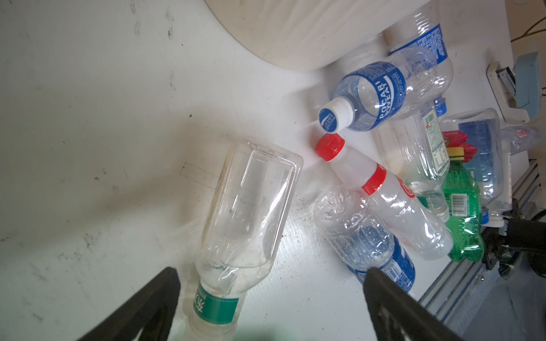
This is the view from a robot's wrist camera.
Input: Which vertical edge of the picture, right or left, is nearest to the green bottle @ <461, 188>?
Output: right
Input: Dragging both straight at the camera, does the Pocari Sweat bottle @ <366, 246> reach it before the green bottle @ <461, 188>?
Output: yes
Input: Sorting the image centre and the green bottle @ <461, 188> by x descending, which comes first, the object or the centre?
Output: the object
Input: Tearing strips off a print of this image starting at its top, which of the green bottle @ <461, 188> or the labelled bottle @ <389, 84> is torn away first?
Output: the labelled bottle
